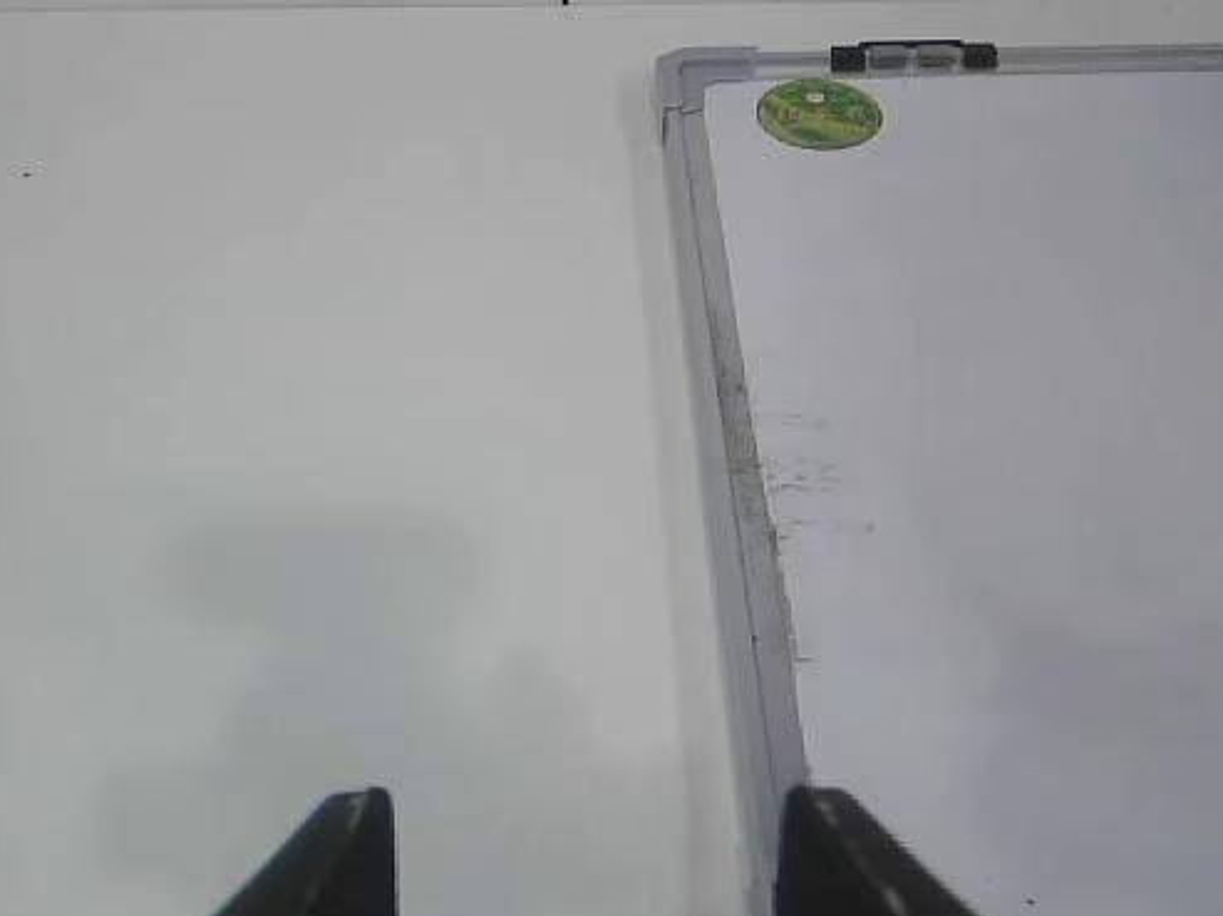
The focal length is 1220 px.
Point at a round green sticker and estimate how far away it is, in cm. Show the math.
Pixel: (814, 112)
Edge pixels: (757, 114), (881, 114)
Size in pixels = 881 - 757 = 124 px
Real size ≈ 5.4 cm
Distance from the camera = focal length · real size / size in pixels = 1220 · 5.4 / 124 = 53.1 cm
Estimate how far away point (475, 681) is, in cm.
36.7
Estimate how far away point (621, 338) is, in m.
0.461
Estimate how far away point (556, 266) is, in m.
0.489
